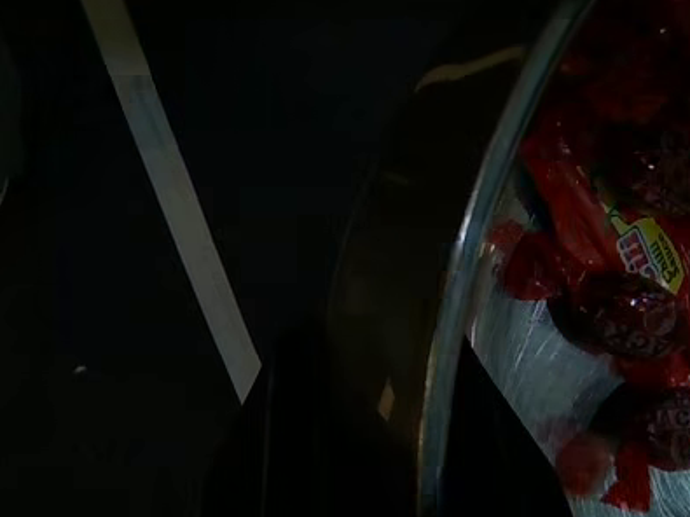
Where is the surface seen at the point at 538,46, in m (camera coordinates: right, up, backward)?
(0.018, 0.020, -0.067)

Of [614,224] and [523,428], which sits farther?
[614,224]

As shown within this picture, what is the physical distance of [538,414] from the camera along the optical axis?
0.500 feet

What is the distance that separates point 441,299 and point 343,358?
0.016m

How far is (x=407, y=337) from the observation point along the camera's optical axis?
7.1cm

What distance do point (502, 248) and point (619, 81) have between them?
0.145 feet

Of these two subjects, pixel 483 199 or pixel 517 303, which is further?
pixel 517 303

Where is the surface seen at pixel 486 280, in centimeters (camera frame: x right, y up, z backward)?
(2.7, -0.4, -13.7)

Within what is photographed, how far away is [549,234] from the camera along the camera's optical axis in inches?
5.45

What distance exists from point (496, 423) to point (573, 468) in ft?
0.310

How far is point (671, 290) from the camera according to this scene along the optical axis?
0.155 metres

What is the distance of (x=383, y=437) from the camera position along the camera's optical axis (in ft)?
0.242

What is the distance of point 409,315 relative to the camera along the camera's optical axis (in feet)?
0.233

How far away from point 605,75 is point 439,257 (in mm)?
96

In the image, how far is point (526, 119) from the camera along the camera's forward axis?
68 millimetres

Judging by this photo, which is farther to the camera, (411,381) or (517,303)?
(517,303)

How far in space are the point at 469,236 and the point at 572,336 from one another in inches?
3.54

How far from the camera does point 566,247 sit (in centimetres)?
13.9

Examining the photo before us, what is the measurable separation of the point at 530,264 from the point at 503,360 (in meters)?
0.020

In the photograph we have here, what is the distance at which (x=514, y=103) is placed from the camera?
6.7cm

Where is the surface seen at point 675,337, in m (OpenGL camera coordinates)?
(0.067, -0.016, -0.150)
